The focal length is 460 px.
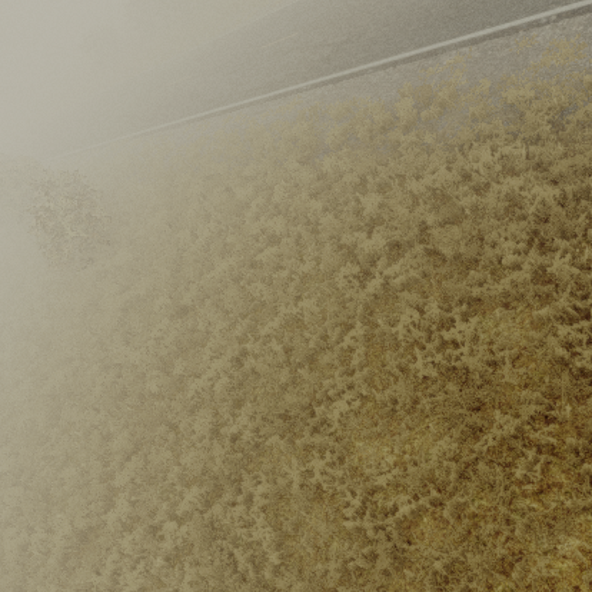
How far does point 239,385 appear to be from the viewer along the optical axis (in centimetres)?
984

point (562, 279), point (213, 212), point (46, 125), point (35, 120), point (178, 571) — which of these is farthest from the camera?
point (35, 120)

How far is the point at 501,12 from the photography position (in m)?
11.8

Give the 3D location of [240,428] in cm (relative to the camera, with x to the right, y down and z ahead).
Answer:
(-108, 254, 878)

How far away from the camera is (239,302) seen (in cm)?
1075

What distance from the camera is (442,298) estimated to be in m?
8.43

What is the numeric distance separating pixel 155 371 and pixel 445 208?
7605 millimetres

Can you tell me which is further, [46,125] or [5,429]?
[46,125]

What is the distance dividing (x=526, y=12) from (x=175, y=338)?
11.8m

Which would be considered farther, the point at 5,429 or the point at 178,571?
the point at 5,429

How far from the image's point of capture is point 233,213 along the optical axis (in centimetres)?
1368

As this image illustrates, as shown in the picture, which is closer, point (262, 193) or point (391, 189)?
point (391, 189)

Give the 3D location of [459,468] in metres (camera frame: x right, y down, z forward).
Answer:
(2.27, 2.40, 6.48)

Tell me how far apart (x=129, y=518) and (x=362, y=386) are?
5.67m

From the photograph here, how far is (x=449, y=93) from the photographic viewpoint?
432 inches

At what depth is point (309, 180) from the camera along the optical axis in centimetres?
1246

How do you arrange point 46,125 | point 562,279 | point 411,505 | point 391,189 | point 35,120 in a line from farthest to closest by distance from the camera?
point 35,120, point 46,125, point 391,189, point 562,279, point 411,505

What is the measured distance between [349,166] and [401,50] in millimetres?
4619

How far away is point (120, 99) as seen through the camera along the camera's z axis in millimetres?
29270

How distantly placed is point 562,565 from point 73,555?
29.6 feet
